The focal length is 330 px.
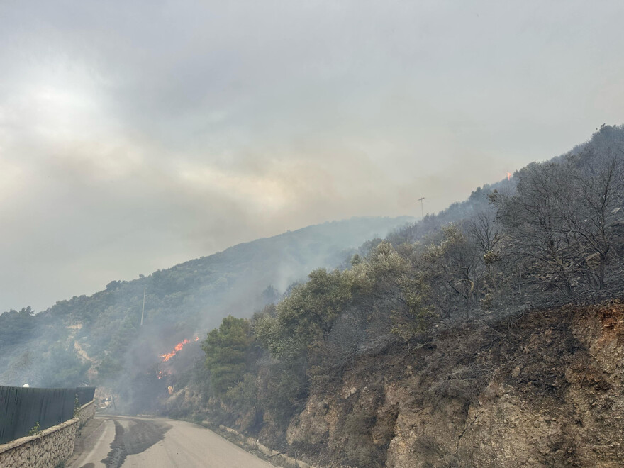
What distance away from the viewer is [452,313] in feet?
62.8

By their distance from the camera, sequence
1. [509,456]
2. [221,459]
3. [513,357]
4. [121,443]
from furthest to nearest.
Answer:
[121,443] → [221,459] → [513,357] → [509,456]

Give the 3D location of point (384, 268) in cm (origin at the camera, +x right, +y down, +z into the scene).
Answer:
(539, 255, 2483)

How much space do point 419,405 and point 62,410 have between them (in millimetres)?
25864

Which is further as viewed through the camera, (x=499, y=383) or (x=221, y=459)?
(x=221, y=459)

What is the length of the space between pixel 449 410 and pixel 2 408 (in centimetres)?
1753

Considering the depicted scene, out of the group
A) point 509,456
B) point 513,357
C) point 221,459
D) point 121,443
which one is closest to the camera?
point 509,456

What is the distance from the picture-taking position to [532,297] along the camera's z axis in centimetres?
1470

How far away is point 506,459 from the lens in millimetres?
10203

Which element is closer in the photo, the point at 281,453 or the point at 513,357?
the point at 513,357

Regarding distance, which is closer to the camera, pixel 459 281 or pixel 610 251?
pixel 610 251

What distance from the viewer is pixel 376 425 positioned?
635 inches

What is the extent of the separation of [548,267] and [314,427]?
16569 millimetres

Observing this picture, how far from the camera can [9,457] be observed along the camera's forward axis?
41.6 feet

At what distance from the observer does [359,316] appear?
89.6 ft

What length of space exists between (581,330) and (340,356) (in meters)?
14.6

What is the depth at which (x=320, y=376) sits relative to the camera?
76.0 ft

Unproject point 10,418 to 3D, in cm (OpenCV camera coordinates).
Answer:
(-1246, 760, 1383)

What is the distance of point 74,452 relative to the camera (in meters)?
23.5

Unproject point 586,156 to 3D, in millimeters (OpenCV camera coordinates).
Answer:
(25476, -7199, 31047)

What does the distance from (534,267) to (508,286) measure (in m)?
1.54

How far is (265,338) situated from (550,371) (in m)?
24.9

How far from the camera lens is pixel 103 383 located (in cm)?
7644
